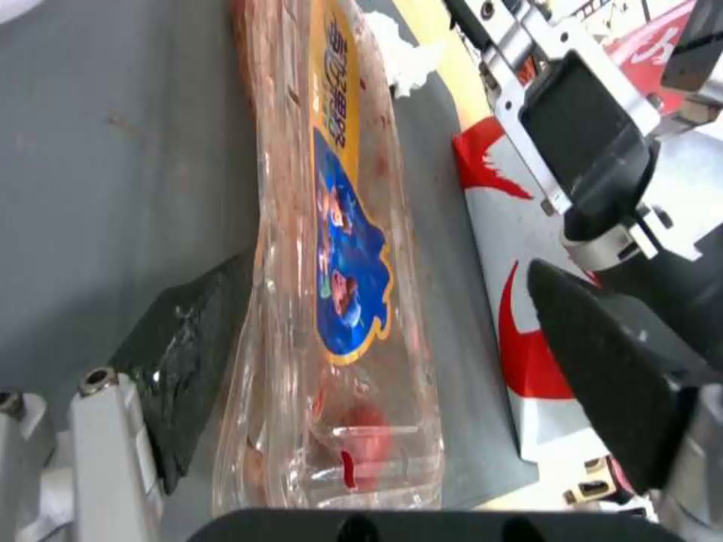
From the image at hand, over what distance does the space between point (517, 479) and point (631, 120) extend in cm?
26.2

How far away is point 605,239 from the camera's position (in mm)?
146

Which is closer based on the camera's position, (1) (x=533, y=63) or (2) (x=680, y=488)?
(2) (x=680, y=488)

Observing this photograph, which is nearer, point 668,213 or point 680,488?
point 680,488

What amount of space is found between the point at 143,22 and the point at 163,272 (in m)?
0.069

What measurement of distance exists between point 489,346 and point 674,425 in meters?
0.271

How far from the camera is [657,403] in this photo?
0.243 ft

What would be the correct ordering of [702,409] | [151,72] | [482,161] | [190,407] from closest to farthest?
1. [702,409]
2. [190,407]
3. [151,72]
4. [482,161]

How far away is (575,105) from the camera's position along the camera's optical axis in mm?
131

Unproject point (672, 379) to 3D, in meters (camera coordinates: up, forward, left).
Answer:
(-0.016, 0.072, -0.062)

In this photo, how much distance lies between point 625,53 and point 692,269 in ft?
0.778

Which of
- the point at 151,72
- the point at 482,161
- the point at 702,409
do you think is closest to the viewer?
the point at 702,409

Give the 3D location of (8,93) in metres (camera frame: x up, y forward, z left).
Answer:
(0.034, 0.091, 0.089)

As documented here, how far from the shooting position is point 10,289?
3.29 inches

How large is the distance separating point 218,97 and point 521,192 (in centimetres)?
28.4

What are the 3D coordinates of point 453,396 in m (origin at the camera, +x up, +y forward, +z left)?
(-0.063, 0.248, -0.063)

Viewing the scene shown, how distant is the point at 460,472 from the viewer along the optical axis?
9.21 inches

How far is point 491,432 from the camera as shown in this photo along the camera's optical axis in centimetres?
28.9

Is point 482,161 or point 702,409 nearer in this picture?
point 702,409

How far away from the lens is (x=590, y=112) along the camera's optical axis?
127 millimetres

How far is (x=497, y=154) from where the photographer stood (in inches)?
14.96

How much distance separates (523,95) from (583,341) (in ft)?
0.270

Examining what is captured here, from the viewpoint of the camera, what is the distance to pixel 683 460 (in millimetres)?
71
